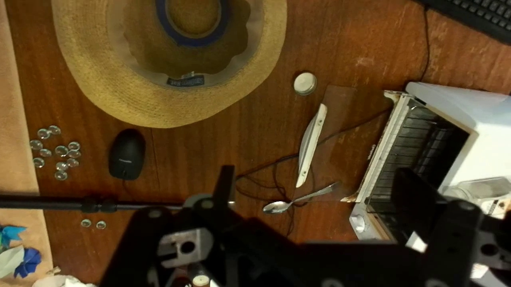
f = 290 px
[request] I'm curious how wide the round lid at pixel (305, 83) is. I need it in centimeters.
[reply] Approximately 4.6 cm.
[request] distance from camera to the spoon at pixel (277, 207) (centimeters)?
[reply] Approximately 69.6 cm.
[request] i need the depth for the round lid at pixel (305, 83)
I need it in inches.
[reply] Approximately 21.7 in.
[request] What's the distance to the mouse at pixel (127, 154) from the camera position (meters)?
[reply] Approximately 0.541 m.
